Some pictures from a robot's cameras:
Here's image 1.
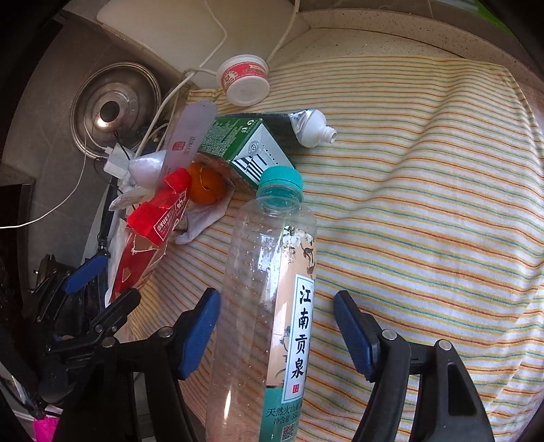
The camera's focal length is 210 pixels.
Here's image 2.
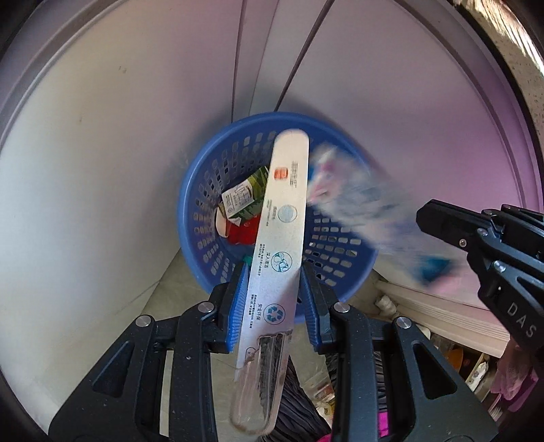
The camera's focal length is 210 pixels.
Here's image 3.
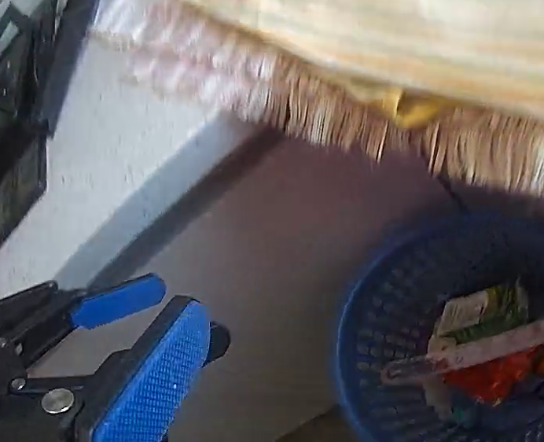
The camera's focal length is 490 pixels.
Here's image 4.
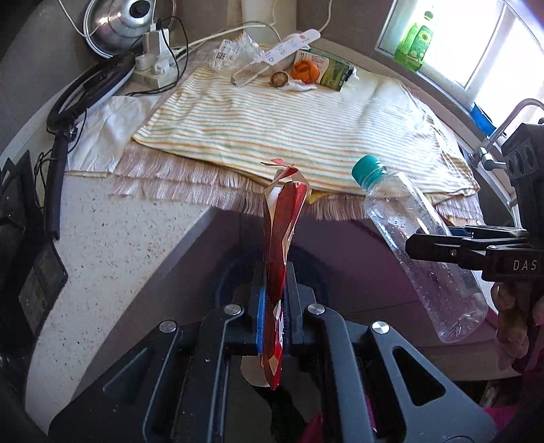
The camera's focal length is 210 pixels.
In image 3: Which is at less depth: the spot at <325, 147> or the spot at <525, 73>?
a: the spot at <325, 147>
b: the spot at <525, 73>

b

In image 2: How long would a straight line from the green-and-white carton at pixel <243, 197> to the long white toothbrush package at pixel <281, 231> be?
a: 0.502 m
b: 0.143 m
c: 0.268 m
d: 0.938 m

c

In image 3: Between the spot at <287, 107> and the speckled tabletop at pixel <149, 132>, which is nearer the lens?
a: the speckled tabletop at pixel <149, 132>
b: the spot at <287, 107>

b

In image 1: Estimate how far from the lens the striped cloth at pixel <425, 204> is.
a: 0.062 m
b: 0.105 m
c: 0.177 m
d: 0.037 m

b

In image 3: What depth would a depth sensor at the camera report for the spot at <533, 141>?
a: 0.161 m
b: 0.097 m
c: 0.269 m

a

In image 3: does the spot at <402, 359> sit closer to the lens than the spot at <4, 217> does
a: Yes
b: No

b

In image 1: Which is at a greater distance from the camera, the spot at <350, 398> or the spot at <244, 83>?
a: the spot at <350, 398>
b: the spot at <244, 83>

b

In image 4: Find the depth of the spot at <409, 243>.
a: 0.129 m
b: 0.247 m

a

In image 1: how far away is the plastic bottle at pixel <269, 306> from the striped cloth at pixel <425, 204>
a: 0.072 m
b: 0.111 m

b

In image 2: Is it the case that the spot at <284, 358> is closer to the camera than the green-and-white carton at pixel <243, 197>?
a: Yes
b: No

a

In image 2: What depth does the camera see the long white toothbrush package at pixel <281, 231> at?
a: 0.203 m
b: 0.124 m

b

